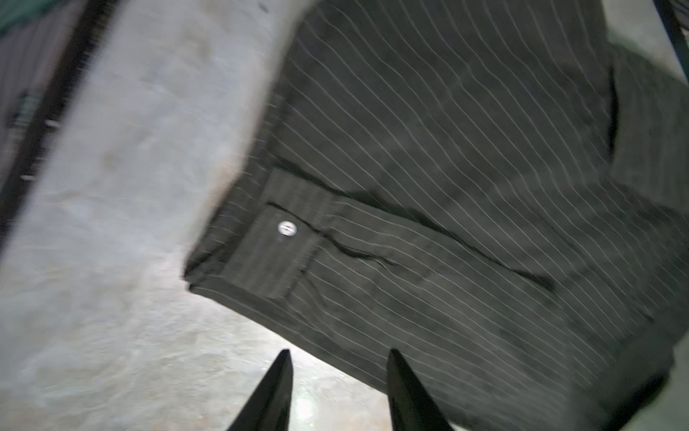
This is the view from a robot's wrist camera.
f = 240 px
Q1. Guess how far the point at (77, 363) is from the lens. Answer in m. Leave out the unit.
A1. 0.214

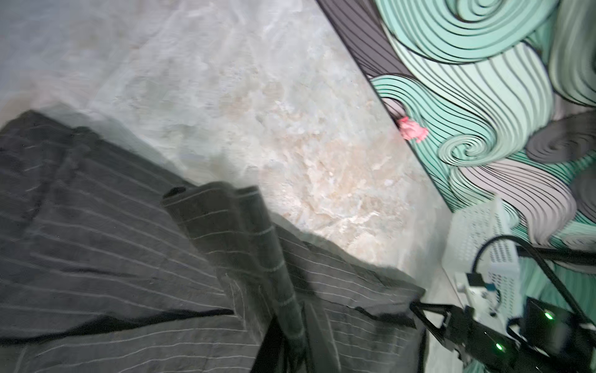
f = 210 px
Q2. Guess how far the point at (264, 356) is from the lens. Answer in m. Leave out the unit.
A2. 0.063

